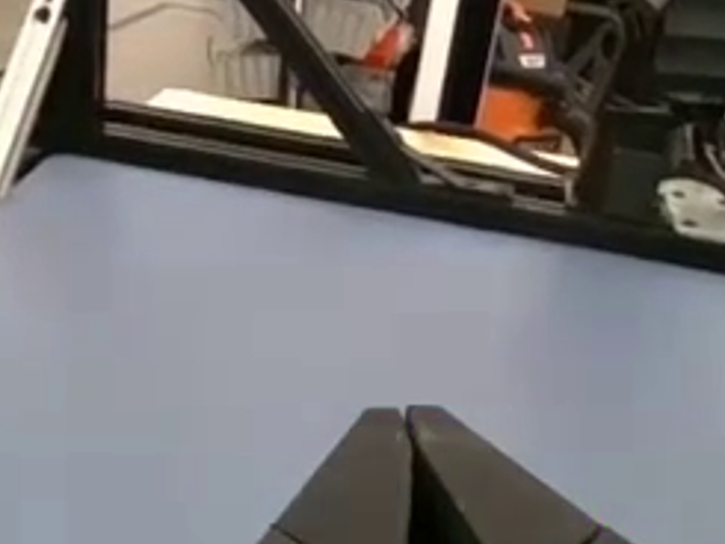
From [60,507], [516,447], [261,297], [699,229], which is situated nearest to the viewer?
[60,507]

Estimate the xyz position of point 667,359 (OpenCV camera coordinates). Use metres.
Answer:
(0.149, 0.043, 0.481)

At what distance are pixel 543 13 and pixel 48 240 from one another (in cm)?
222.8

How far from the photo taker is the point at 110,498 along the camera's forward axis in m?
0.327

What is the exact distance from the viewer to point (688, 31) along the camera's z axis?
0.530 m

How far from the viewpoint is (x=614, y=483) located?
382mm

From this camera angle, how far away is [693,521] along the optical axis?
0.368 metres

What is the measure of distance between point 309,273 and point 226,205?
91mm

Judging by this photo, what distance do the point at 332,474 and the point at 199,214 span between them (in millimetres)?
481

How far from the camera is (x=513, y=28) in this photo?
2452mm

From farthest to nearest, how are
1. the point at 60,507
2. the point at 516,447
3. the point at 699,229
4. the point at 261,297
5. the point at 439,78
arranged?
the point at 439,78 → the point at 699,229 → the point at 261,297 → the point at 516,447 → the point at 60,507

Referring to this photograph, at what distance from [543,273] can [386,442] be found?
471 millimetres

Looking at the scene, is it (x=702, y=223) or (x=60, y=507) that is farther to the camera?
(x=702, y=223)

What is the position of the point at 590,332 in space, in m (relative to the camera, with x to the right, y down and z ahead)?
(0.115, 0.031, 0.495)

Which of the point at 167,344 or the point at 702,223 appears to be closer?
the point at 167,344

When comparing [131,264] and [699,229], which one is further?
[699,229]

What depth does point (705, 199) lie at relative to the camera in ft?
1.997

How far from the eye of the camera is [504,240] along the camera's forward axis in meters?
0.586

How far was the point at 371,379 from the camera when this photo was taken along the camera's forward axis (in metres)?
0.424

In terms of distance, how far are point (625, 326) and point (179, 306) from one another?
0.230 metres

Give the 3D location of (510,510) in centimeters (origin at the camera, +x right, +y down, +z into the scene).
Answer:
(1.2, 1.9, 7.8)

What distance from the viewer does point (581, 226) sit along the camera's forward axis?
1.934 feet

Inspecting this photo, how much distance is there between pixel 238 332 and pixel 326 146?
0.721ft
